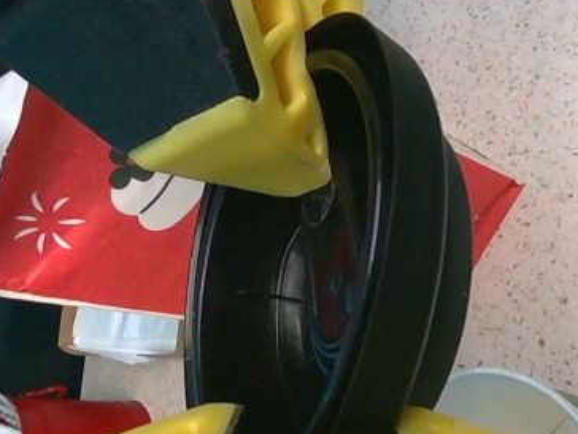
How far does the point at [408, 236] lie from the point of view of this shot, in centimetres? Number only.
8.5
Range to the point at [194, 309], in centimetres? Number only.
14.6
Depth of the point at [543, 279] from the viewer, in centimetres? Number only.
31.6
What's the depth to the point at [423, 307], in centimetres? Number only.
8.6
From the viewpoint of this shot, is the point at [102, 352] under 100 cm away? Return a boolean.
True
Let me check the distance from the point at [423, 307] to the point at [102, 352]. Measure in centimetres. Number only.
51.5
